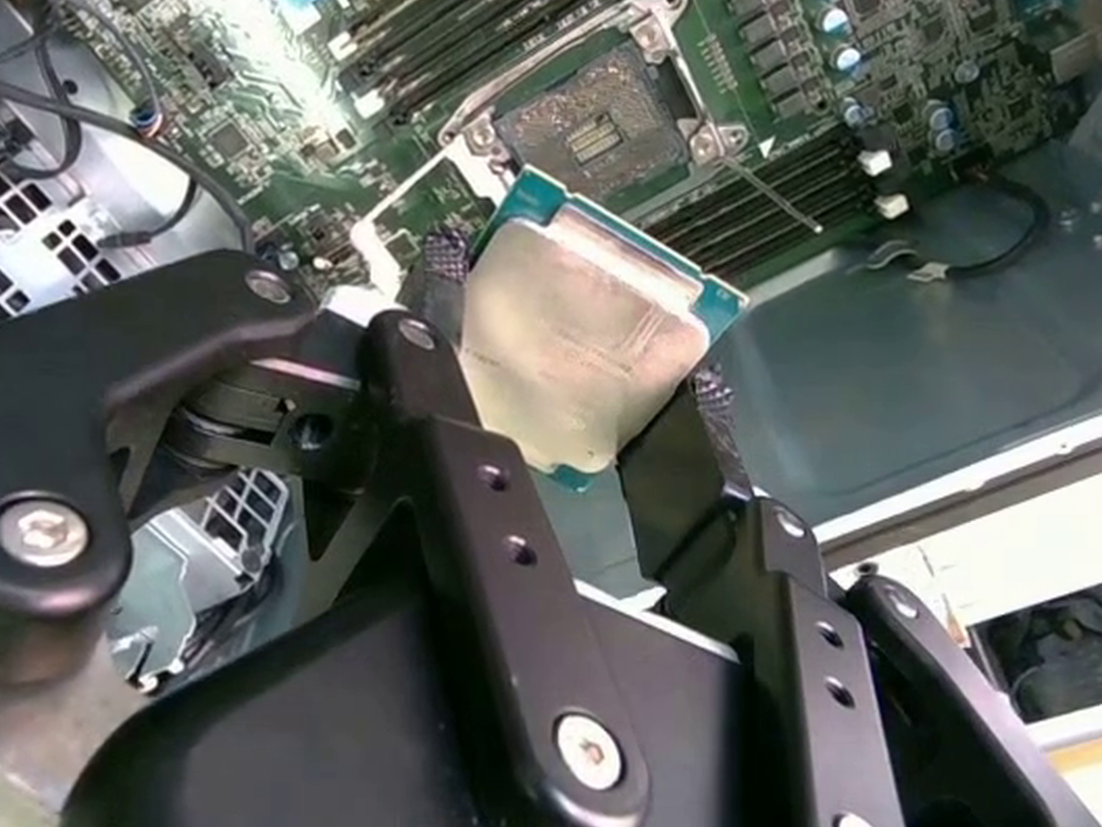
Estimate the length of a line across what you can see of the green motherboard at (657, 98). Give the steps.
Physical size ≈ 34.0 cm
Endpoints: (163, 98), (1078, 98)
Size in the image = 1078 - 163 = 915 px
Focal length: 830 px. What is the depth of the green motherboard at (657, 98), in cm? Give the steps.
Depth = focal length × physical size / size in the image = 830 × 34.0 / 915 = 30.8 cm
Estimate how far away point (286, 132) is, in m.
0.318
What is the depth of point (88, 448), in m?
0.072
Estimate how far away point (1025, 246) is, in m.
0.279
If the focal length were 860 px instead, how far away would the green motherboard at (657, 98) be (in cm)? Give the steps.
Depth = focal length × physical size / size in the image = 860 × 34.0 / 915 = 32.0 cm
